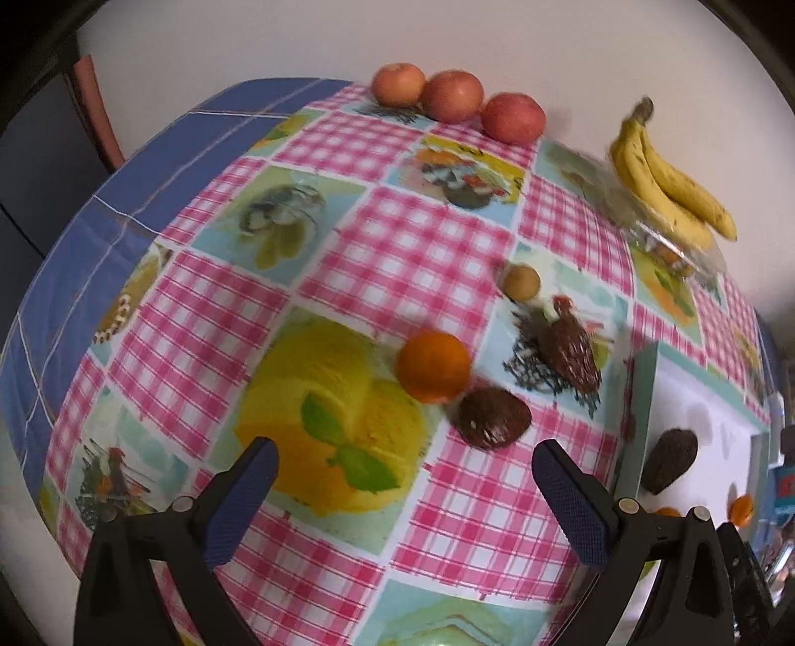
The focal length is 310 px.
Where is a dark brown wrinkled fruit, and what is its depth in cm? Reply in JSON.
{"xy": [492, 418], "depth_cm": 14.5}
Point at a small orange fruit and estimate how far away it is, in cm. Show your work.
Pixel: (435, 364)
Endpoints: (397, 360), (469, 375)
Size in pixels = √((469 − 397)² + (375 − 360)²) = 74 px
Actual size ≈ 3.8 cm
Distance = focal length × actual size ÷ size in pixels = 310 × 3.8 ÷ 74 = 15.9 cm
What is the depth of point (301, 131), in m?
0.262
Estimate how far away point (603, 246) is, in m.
0.230
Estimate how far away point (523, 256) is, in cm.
21.5
